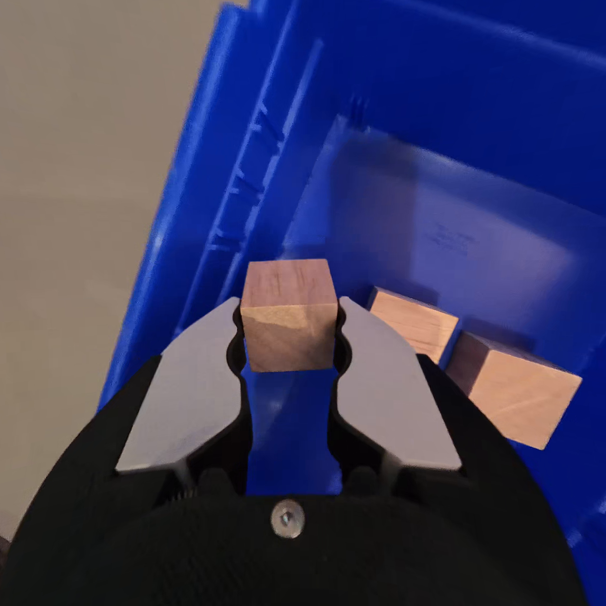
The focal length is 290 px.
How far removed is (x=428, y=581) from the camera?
42 mm

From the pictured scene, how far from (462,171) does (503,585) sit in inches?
6.88

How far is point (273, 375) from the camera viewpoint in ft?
0.656

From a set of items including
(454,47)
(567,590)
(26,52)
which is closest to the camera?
(567,590)

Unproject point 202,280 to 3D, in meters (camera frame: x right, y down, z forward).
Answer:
(-0.043, -0.009, 0.123)

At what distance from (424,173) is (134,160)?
189 millimetres

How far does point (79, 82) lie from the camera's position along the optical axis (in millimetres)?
201

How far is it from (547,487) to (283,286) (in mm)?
170

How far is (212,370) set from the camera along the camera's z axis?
8.5 cm

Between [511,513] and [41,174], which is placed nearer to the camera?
[511,513]

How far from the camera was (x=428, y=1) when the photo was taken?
9.3cm

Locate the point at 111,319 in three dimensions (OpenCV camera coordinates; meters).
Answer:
(-0.151, 0.014, 0.222)

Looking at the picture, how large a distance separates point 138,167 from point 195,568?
229mm

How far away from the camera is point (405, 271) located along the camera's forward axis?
0.576 ft

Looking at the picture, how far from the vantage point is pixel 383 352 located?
3.72 inches

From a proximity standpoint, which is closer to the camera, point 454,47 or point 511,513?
point 511,513

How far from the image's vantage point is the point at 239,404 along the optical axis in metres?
0.074

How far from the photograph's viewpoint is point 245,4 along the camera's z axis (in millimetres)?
176

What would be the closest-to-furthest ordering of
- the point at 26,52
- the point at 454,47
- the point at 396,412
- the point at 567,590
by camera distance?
the point at 567,590, the point at 396,412, the point at 454,47, the point at 26,52

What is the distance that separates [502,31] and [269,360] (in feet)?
0.438

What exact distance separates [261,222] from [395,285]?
3.47 inches

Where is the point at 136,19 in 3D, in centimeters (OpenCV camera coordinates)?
(-10.6, -17.8, 18.9)

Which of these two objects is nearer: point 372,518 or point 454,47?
point 372,518
